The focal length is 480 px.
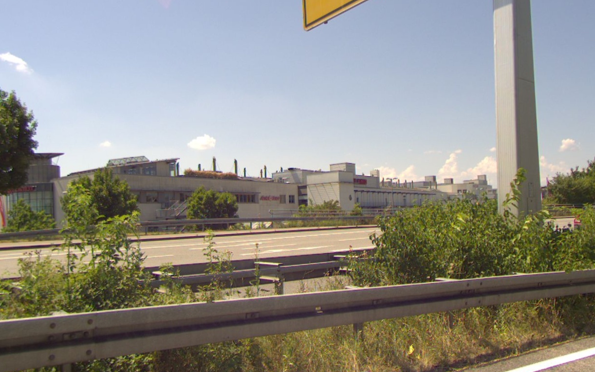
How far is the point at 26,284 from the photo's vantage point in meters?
8.57

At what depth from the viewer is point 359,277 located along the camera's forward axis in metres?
5.82

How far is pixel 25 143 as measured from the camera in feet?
82.5

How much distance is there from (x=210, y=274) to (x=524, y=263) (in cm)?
432

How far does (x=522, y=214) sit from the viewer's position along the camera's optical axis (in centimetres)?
706

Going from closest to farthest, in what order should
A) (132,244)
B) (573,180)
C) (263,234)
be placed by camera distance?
1. (132,244)
2. (263,234)
3. (573,180)

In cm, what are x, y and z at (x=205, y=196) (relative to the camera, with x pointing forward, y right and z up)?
(4665, -907, -102)

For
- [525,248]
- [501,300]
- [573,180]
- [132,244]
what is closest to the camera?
[132,244]

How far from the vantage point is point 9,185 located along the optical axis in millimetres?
24681

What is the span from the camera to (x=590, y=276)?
661cm

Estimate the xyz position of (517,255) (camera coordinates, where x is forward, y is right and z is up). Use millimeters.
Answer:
(6809, 3048, -937)

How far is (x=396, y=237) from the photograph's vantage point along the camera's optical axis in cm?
625

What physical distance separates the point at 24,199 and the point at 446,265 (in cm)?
7771

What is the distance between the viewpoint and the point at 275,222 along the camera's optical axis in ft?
113

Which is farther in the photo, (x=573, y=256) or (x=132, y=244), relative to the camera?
(x=573, y=256)

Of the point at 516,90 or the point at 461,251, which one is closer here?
the point at 461,251

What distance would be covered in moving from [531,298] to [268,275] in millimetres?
3635

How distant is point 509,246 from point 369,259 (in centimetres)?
220

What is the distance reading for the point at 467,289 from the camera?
17.4 ft

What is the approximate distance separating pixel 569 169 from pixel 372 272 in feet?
205

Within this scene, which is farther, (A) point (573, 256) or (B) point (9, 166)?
(B) point (9, 166)

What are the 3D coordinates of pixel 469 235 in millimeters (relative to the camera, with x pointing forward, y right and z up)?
(6450, 2264, -636)

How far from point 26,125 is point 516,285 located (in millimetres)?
27170
